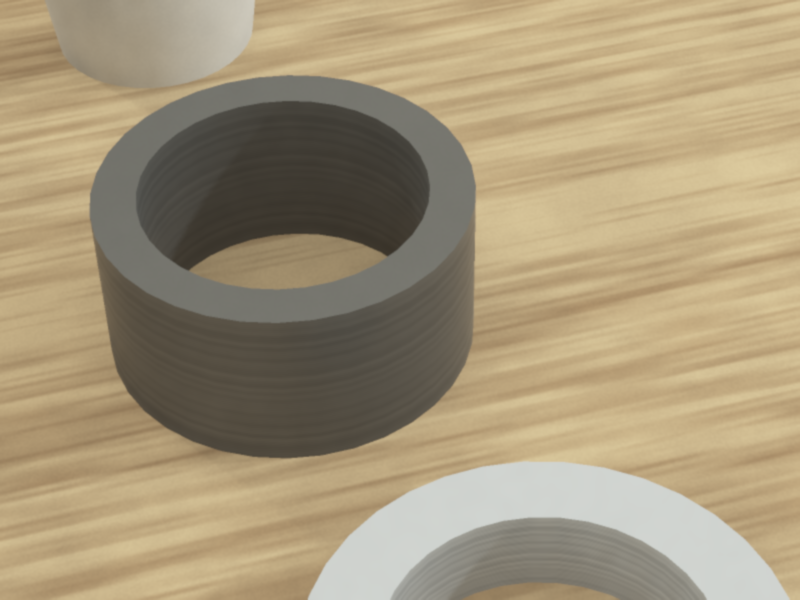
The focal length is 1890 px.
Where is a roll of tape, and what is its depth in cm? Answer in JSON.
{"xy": [292, 340], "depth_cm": 45.6}
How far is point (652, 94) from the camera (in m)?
0.595
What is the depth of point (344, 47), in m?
0.616
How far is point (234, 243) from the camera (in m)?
0.545
